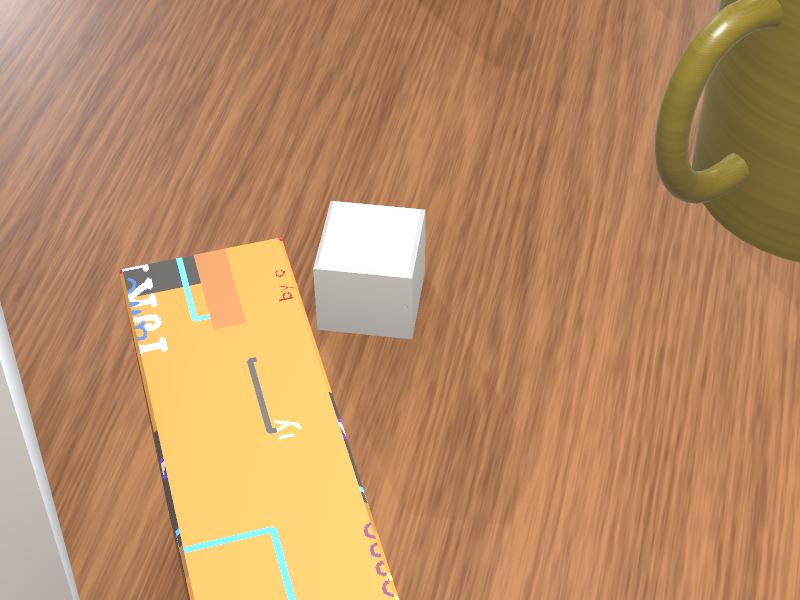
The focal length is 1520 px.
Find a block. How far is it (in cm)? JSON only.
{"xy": [370, 269], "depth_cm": 44.6}
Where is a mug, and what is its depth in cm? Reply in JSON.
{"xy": [739, 123], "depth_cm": 46.9}
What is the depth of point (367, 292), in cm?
45.2
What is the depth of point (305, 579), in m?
0.298
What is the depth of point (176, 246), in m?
0.495
